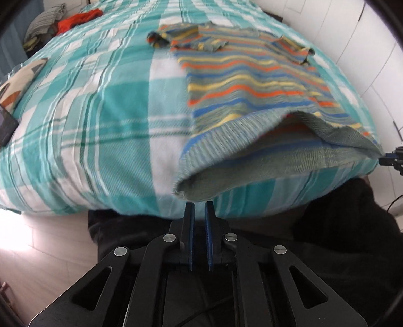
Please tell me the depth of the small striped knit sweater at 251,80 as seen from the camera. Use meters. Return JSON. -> {"estimate_m": 0.218}
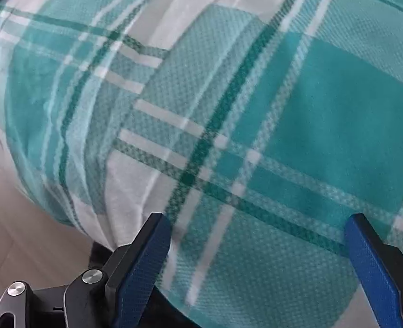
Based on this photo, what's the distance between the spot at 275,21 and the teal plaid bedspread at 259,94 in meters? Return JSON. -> {"estimate_m": 0.052}
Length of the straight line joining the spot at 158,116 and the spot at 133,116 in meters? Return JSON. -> {"estimate_m": 0.013}
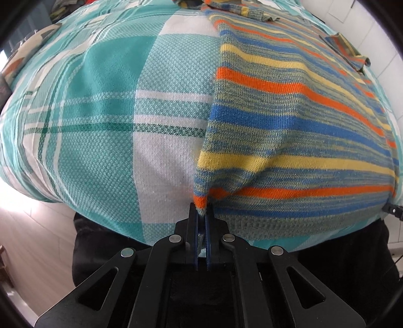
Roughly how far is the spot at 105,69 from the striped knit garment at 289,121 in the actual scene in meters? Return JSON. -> {"estimate_m": 0.137}
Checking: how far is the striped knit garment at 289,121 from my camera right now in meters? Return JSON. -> {"estimate_m": 0.083}
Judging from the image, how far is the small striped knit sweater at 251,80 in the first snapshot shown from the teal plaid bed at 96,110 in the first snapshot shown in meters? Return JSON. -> {"estimate_m": 0.237}
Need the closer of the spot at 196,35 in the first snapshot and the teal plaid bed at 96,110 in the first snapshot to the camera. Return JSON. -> {"estimate": "teal plaid bed at 96,110 in the first snapshot"}
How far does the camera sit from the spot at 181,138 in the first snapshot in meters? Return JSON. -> {"estimate_m": 0.191}
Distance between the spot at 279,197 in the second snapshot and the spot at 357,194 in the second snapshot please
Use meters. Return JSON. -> {"estimate_m": 0.036}
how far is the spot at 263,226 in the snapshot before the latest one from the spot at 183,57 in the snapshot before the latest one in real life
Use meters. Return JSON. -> {"estimate_m": 0.091}
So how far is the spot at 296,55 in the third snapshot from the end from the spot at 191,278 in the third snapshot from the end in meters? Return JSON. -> {"estimate_m": 0.560}
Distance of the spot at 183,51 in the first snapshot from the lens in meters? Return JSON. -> {"estimate_m": 0.247}
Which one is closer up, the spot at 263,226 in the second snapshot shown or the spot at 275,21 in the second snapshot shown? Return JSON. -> {"estimate": "spot at 263,226 in the second snapshot shown"}
